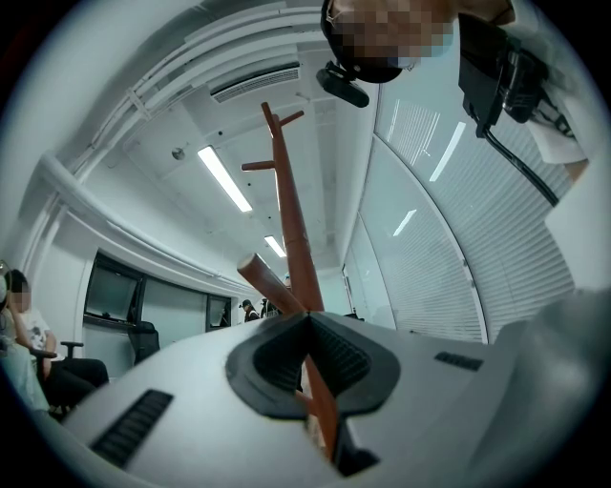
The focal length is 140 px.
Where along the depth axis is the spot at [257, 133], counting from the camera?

1.72 meters

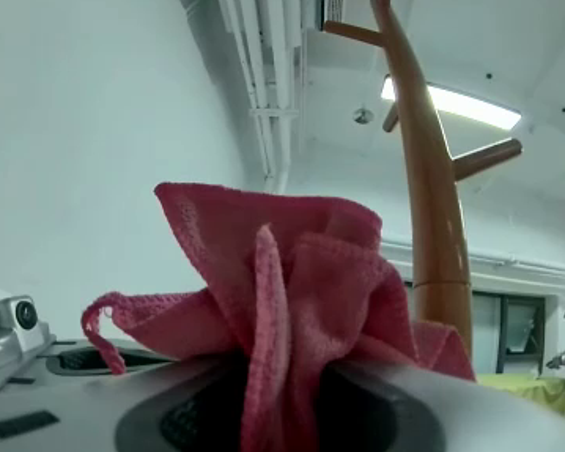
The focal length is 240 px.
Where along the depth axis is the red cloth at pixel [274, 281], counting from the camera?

0.09 meters

